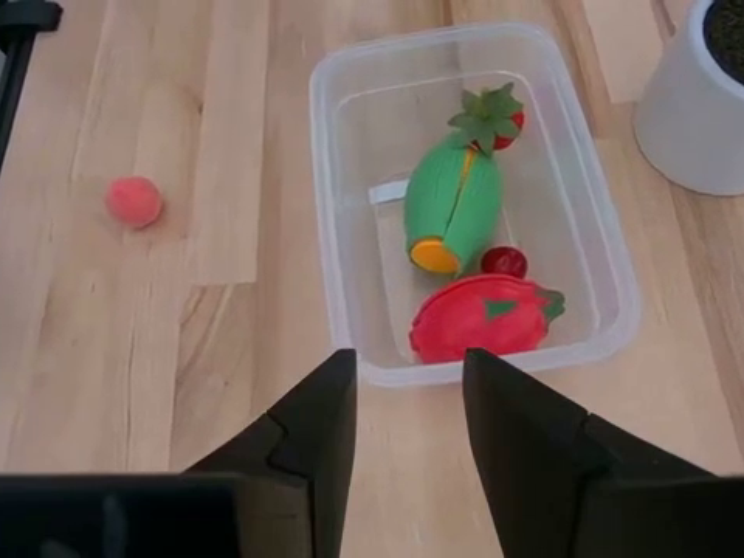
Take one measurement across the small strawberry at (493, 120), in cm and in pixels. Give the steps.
Physical size ~ 3.6 cm
Endpoints: (455, 127), (522, 115)
Size in pixels = sqrt((522 - 455)**2 + (127 - 115)**2) = 68 px
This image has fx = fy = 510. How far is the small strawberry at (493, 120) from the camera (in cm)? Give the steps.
Depth = focal length * physical size / size in pixels = 510 * 3.6 / 68 = 27.0 cm
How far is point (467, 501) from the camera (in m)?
0.251
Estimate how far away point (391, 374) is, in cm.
19.3
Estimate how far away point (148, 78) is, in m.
0.372
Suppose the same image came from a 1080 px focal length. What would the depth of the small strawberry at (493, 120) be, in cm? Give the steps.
Depth = focal length * physical size / size in pixels = 1080 * 3.6 / 68 = 57.2 cm
